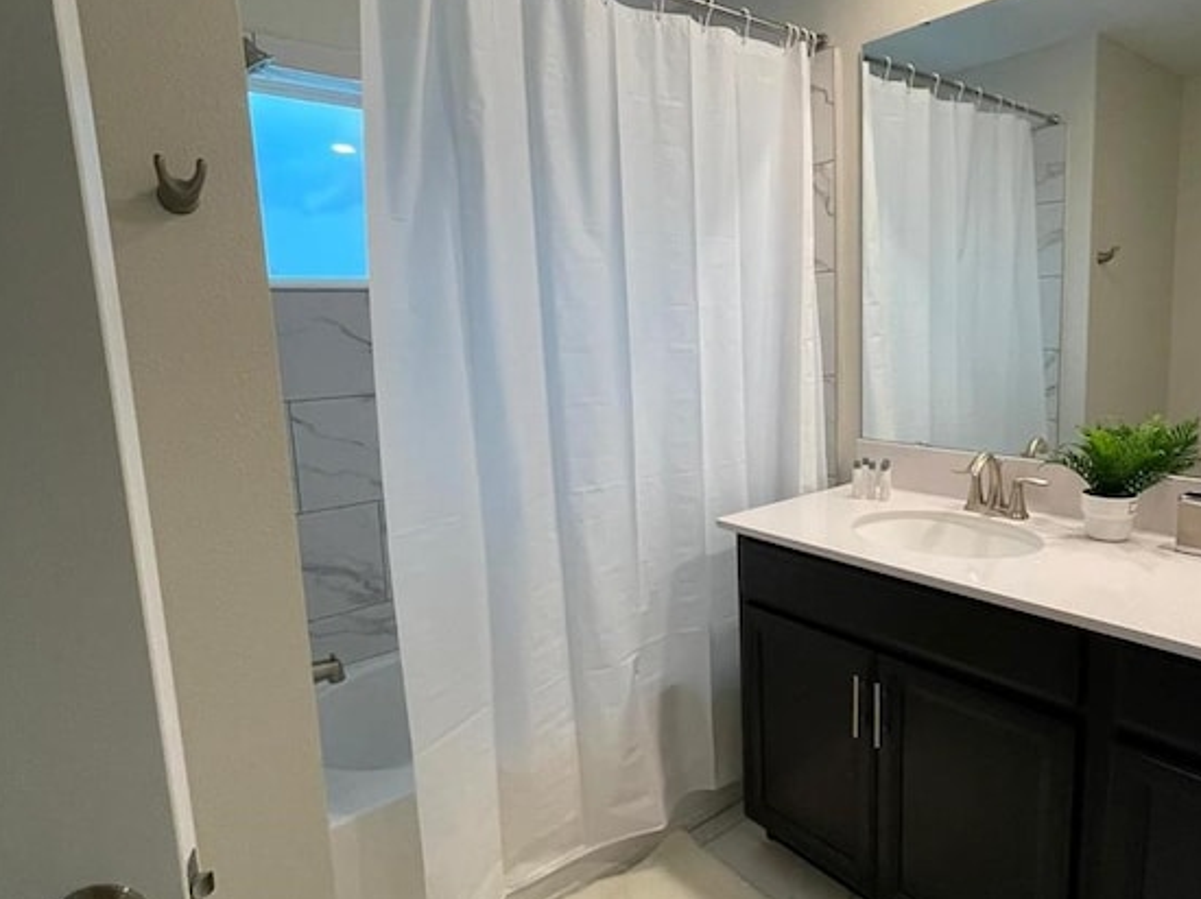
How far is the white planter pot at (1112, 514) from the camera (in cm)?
156.4
